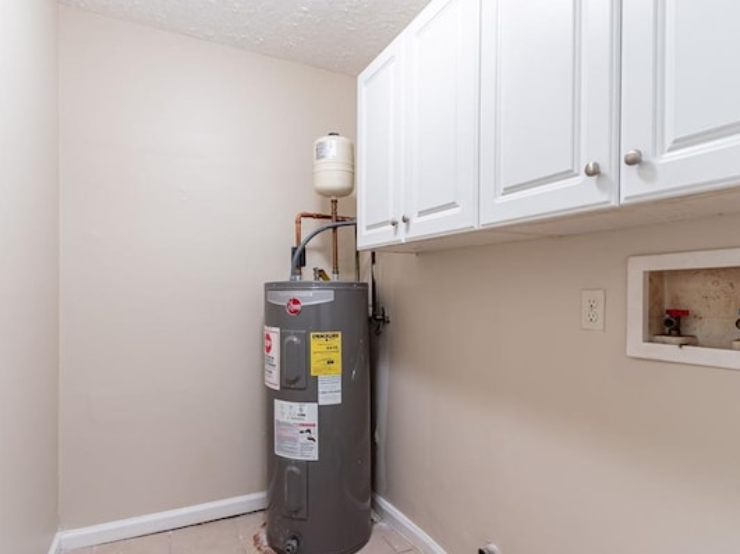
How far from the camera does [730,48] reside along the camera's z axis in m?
0.72

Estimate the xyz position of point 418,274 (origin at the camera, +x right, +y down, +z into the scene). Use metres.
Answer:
(0.23, -0.01, 2.10)

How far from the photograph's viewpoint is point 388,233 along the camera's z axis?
5.55 feet

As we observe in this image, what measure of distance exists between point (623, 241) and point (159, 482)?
2.22m

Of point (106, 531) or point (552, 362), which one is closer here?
point (552, 362)

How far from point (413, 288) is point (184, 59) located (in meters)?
1.59

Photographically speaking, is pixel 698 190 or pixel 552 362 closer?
pixel 698 190

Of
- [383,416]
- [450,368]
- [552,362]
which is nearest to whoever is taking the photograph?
[552,362]

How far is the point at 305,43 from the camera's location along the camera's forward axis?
7.47 ft

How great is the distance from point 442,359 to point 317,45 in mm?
1678

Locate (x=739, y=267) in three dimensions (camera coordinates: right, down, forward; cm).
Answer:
(83, -2, 102)

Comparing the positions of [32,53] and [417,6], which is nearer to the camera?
[32,53]

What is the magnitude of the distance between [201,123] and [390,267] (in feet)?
3.92

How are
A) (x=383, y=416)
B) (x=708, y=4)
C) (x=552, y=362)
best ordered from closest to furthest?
(x=708, y=4), (x=552, y=362), (x=383, y=416)

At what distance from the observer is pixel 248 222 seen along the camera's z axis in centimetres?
236

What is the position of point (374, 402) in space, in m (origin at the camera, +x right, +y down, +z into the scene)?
(0.02, 0.68, 2.45)

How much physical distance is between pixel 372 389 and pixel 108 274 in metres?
1.42

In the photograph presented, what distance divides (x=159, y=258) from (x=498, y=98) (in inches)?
67.5

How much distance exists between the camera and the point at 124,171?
210cm

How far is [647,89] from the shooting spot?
83cm

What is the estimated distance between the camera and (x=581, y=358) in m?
1.34

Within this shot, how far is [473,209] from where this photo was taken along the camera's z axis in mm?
1269

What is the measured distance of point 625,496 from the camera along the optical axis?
47.9 inches
